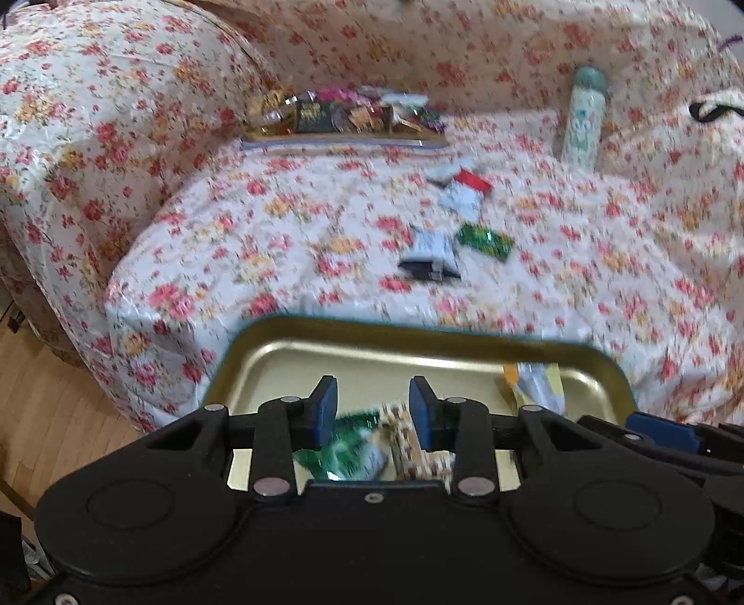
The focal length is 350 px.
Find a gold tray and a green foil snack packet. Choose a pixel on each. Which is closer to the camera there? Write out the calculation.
Gold tray: at (280, 356), depth ≈ 26.8 cm
Green foil snack packet: at (479, 238), depth ≈ 31.9 cm
Comparison: 26.8 < 31.9
Closer to the camera: gold tray
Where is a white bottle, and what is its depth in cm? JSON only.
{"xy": [580, 152], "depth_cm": 47.9}
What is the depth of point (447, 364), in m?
0.27
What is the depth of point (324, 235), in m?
0.33
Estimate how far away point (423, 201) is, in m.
0.38
